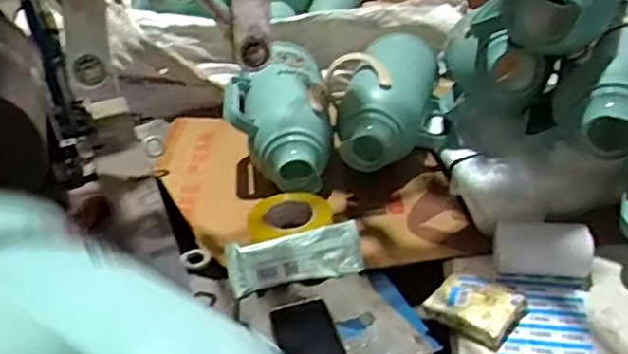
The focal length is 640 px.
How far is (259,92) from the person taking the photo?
118.3 cm

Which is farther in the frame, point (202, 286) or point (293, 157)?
point (293, 157)

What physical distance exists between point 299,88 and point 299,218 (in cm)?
25.6

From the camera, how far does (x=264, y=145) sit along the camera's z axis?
1059mm

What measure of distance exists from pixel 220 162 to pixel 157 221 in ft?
1.382

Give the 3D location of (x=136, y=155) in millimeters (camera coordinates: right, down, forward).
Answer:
(-274, -34, 987)

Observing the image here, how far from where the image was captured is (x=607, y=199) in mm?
974

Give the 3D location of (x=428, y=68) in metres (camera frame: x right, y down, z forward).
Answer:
(0.228, -0.215, 1.282)

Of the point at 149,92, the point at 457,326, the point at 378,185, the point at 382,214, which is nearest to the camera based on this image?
the point at 457,326

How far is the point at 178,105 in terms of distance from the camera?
148.9 centimetres

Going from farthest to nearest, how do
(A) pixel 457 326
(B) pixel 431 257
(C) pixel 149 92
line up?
1. (C) pixel 149 92
2. (B) pixel 431 257
3. (A) pixel 457 326

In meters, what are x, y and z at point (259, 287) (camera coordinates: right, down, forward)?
(-0.077, 0.154, 0.899)

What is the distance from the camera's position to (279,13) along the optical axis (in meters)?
1.503

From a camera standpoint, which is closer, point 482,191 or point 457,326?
point 457,326

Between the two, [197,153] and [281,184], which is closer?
[281,184]

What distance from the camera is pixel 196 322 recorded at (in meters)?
0.359

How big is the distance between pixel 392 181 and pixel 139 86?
0.651 meters

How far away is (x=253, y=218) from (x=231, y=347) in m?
0.645

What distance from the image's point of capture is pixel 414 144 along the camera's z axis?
1.117m

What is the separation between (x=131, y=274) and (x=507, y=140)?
783 mm

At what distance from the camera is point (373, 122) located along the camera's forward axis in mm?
1063

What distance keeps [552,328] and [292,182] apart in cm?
45.6

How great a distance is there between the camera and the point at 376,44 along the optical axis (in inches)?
55.31
